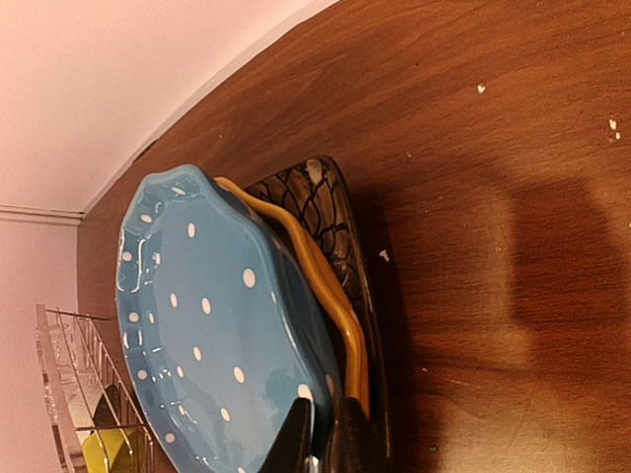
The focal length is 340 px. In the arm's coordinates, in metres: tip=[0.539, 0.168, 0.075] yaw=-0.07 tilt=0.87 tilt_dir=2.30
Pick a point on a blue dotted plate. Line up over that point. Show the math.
Blue dotted plate: at (224, 334)
Going straight down, the gripper lands at: (372, 391)
Error right in the image: about -0.063 m
Error up in the image: about 0.018 m
Image right, in the arm's axes = (cos(yaw), sin(yaw)) = (cos(-0.07), sin(-0.07)) = (0.998, -0.070)
Image up, in the arm's axes = (-sin(yaw), cos(yaw)) = (0.070, 0.998)
Move = error right * image right + error up * image up = -0.063 * (0.998, -0.070) + 0.018 * (0.070, 0.998) = (-0.062, 0.022) m
Target = tip + move = (0.539, 0.168) + (-0.062, 0.022) = (0.477, 0.190) m
Length of the move = sqrt((-0.062)^2 + 0.022^2) = 0.066 m
Already lined up (within 0.02 m)? 0.066 >= 0.02, so no
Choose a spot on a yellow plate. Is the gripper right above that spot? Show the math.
Yellow plate: at (325, 285)
Going straight down, the gripper lands at: (372, 391)
Error right in the image: about -0.010 m
Error up in the image: about 0.039 m
Image right, in the arm's axes = (cos(yaw), sin(yaw)) = (cos(-0.07), sin(-0.07)) = (0.998, -0.070)
Image up, in the arm's axes = (-sin(yaw), cos(yaw)) = (0.070, 0.998)
Move = error right * image right + error up * image up = -0.010 * (0.998, -0.070) + 0.039 * (0.070, 0.998) = (-0.007, 0.040) m
Target = tip + move = (0.539, 0.168) + (-0.007, 0.040) = (0.532, 0.208) m
Length of the move = sqrt((-0.007)^2 + 0.040^2) = 0.041 m
Lined up (within 0.02 m)? 0.041 >= 0.02, so no
